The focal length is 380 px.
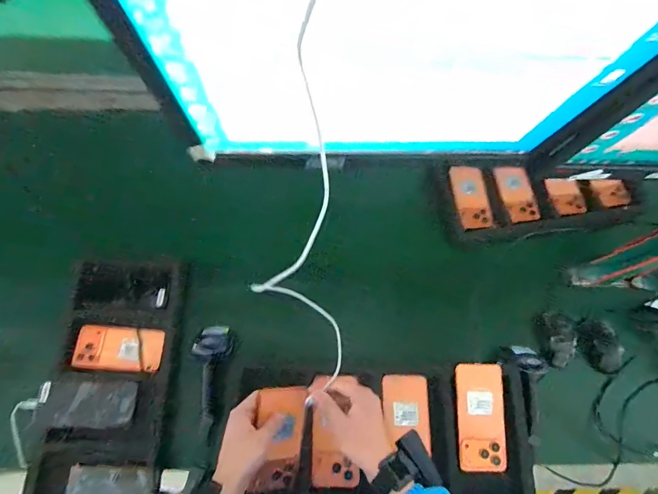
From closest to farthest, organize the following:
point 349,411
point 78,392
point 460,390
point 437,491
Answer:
1. point 437,491
2. point 349,411
3. point 460,390
4. point 78,392

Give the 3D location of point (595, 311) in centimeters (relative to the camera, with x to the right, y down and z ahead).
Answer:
(57.0, 13.7, 80.5)

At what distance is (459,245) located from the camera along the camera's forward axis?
0.867 m

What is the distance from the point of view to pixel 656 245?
671 millimetres

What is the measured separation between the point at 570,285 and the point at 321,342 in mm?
569

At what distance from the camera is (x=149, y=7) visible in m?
0.209

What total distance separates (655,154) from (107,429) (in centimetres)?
90.2

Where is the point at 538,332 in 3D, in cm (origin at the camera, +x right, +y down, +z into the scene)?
(43.9, 17.9, 79.0)

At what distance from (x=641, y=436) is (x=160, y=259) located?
0.958 metres

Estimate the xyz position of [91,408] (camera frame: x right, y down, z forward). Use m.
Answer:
(-0.436, 0.296, 0.691)

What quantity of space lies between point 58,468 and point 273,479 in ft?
1.279

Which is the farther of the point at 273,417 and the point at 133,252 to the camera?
the point at 133,252

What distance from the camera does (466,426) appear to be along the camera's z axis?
61.5 centimetres

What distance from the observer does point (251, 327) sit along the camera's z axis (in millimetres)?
708

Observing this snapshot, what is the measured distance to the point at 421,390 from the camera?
633 millimetres

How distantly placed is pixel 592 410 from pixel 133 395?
2.896ft

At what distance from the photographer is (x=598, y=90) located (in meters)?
0.296

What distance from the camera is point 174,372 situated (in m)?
0.726

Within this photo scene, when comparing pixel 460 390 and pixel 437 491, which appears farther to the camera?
pixel 460 390

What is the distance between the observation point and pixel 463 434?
2.010 ft

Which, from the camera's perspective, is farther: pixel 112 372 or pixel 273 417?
pixel 112 372

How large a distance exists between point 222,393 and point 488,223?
677mm

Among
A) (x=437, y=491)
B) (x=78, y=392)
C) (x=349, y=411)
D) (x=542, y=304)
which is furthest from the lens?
(x=542, y=304)
